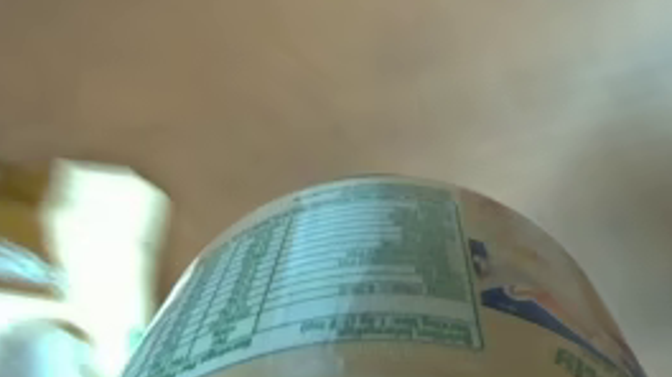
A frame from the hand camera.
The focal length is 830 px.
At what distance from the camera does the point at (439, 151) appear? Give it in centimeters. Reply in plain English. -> I'd say 31.7 centimeters.
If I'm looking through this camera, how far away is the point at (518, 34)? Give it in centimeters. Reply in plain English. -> 30.0 centimeters or so.
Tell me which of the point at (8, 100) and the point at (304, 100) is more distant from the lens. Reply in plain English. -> It would be the point at (8, 100).
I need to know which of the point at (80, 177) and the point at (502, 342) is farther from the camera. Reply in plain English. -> The point at (80, 177) is deeper.
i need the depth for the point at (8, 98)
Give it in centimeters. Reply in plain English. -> Depth: 41.9 centimeters.
